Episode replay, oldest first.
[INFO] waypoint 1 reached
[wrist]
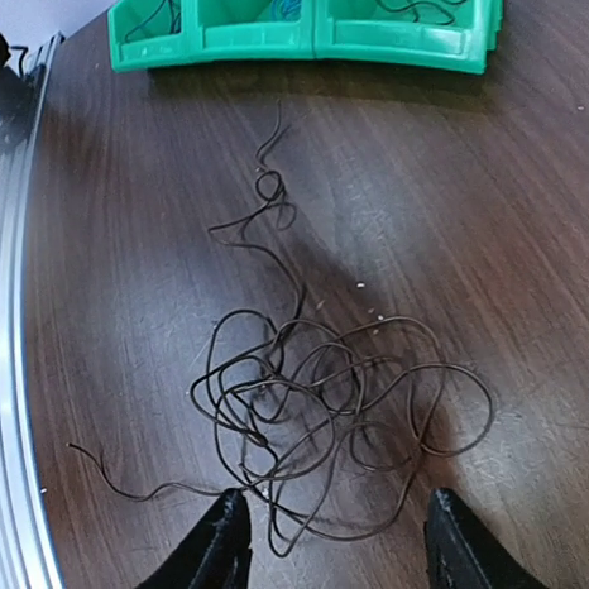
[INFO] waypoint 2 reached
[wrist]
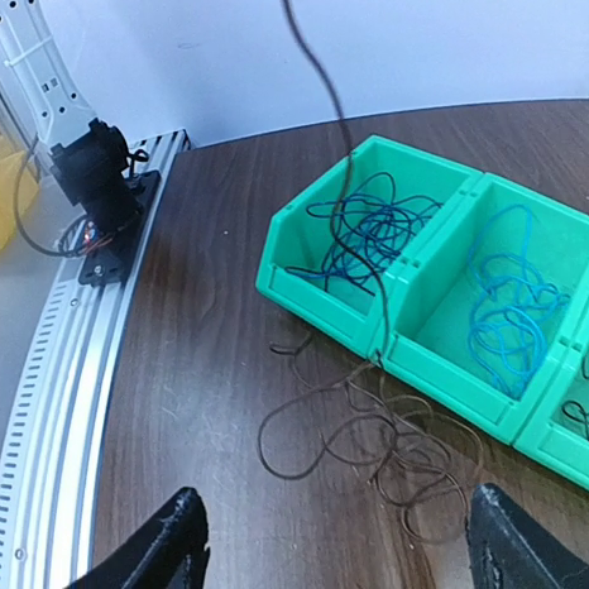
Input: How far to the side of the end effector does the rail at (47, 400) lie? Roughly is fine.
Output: 11 inches left
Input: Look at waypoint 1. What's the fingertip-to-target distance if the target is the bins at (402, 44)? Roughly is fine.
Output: 11 inches
